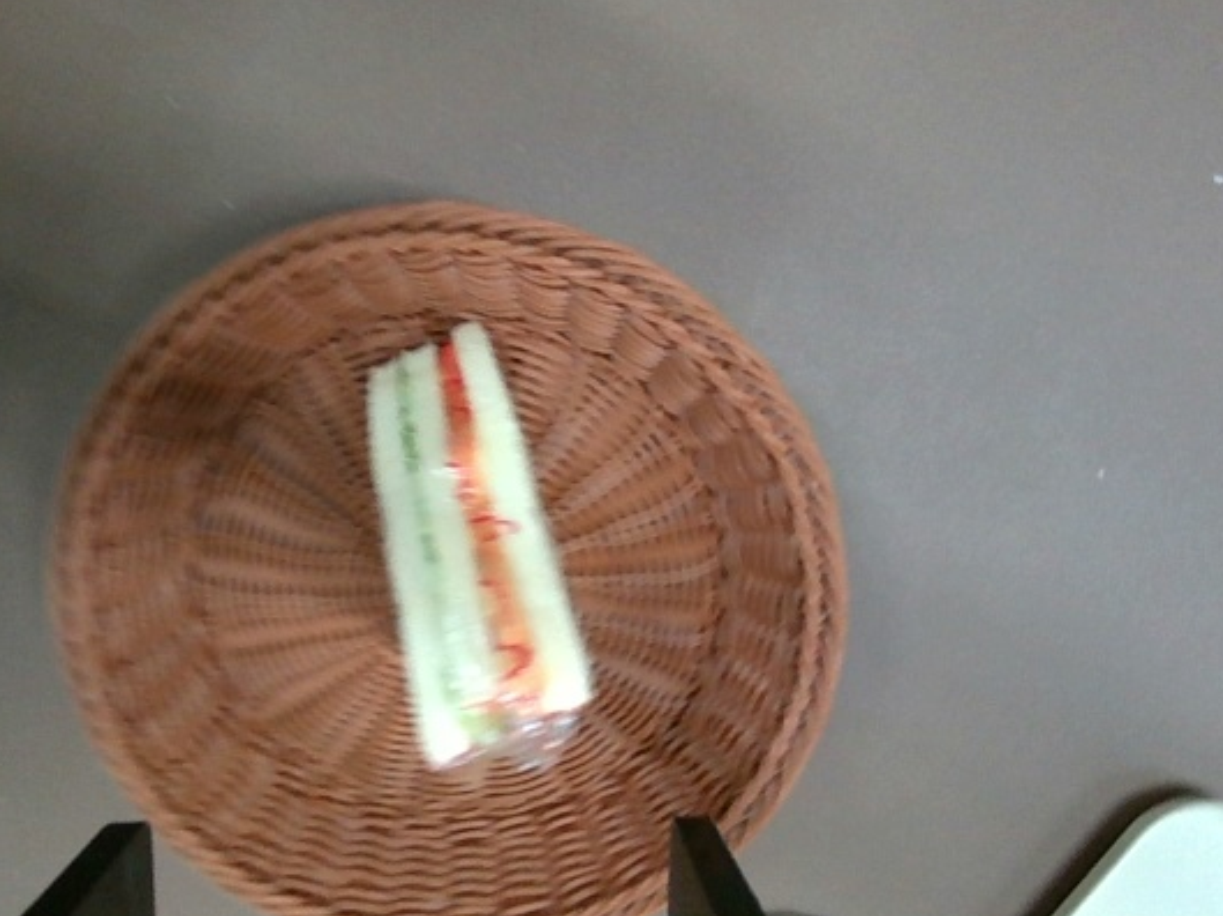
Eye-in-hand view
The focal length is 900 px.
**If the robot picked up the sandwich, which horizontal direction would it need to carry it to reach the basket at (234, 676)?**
left

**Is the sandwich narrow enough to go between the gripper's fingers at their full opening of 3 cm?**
no

